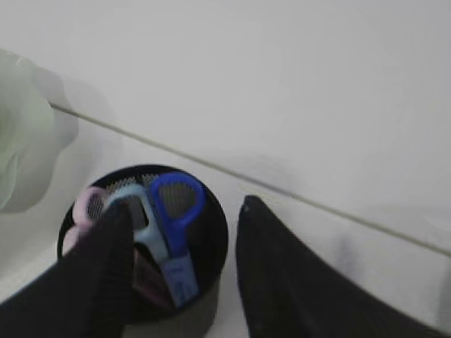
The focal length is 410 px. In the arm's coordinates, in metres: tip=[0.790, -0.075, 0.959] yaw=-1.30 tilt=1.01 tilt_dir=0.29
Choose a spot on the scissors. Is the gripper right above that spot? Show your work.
Scissors: at (169, 225)
Going straight down, the gripper lands at: (186, 279)
Offset right in the picture ≈ -0.007 m
Offset up in the picture ≈ 0.023 m
Picture right, in the arm's axes = (cos(yaw), sin(yaw)) = (cos(-1.30), sin(-1.30)) = (0.267, -0.964)
Picture up, in the arm's axes = (-sin(yaw), cos(yaw)) = (0.964, 0.267)
Move = offset right · picture right + offset up · picture up = -0.007 · (0.267, -0.964) + 0.023 · (0.964, 0.267) = (0.020, 0.013) m
Goal = tip + move = (0.790, -0.075) + (0.020, 0.013) = (0.810, -0.062) m
Length of the move = √(0.020² + 0.013²) = 0.024 m
Lined up (within 0.02 m)? 0.024 ≥ 0.02, so no
